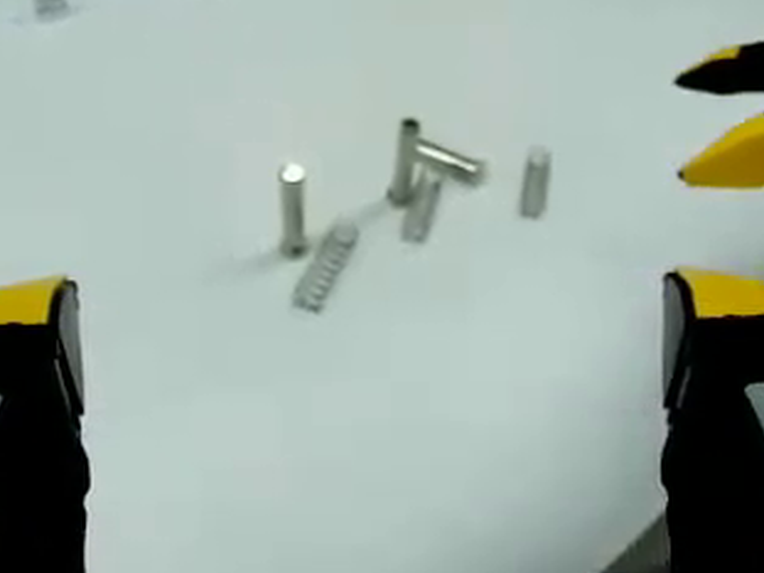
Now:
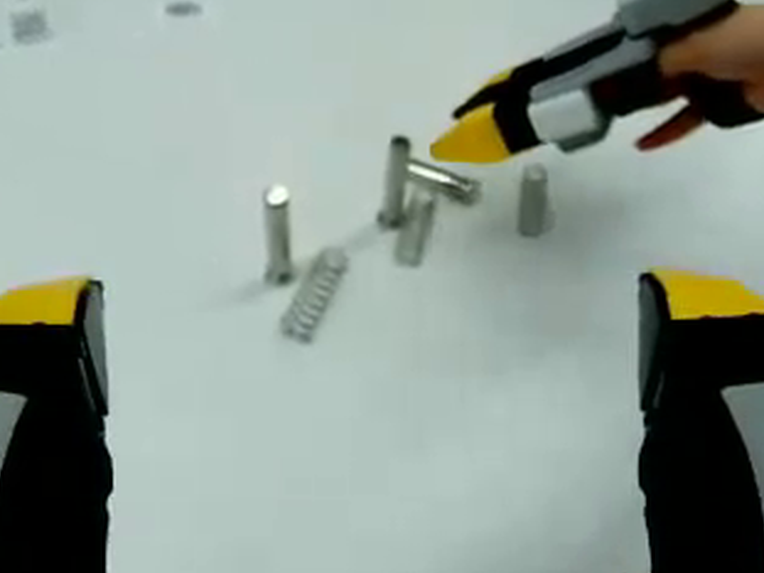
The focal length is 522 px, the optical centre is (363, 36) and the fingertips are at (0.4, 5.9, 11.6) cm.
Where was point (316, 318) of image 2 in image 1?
[325, 289]
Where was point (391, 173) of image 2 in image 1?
[401, 153]
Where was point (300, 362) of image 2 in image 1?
[309, 334]
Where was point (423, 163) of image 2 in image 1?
[432, 144]
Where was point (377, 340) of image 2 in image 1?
[383, 312]
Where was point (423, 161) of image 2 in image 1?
[432, 142]
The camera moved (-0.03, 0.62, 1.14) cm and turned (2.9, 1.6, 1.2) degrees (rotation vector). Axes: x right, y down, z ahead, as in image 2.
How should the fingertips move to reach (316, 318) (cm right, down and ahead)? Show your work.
Match in image 1: (325, 289)
Lens distortion: too large to triangulate
Estimated depth ≈ 22.4 cm
Right of the camera ≈ -2.3 cm
Down from the camera ≈ 13.5 cm
From the fingertips = (right, down, depth) − fingertips = (-2.3, 13.5, 22.4) − (0.4, 5.9, 11.6) = (-2.7, 7.6, 10.8) cm
Is that point where the fingertips would close? no
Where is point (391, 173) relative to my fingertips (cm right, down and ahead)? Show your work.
Match in image 1: (401, 153)
Lens distortion: small
Without the rotation = (401, 153) rotated by (-2.9, -1.6, -1.2) degrees = (390, 180)
Disparity in y = 180 − 173 = 7 px, too small to triangulate
Estimated depth ≈ 26.8 cm
Right of the camera ≈ 1.5 cm
Down from the camera ≈ 7.2 cm
From the fingertips = (right, down, depth) − fingertips = (1.5, 7.2, 26.8) − (0.4, 5.9, 11.6) = (1.1, 1.3, 15.2) cm
Is that point where the fingertips would close? no
